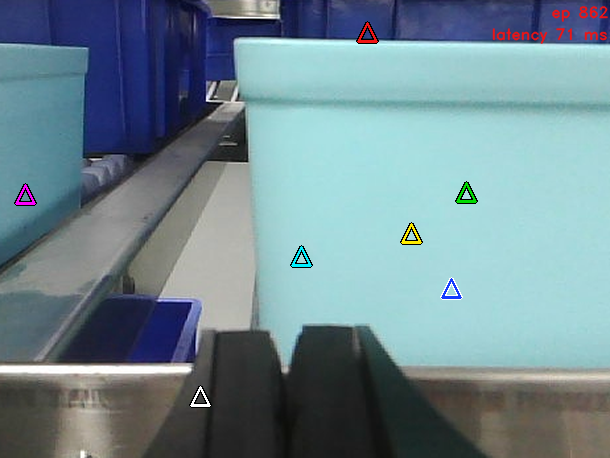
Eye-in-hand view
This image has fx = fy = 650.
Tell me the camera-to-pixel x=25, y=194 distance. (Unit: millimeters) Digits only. 353
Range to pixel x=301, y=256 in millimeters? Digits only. 222
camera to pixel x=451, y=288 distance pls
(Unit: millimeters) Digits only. 224
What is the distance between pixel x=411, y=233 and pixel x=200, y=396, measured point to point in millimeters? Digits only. 131
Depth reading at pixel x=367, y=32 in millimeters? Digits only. 642
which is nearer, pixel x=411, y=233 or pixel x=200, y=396 pixel x=200, y=396
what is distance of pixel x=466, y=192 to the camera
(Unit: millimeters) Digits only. 210
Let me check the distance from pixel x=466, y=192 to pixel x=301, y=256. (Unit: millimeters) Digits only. 58
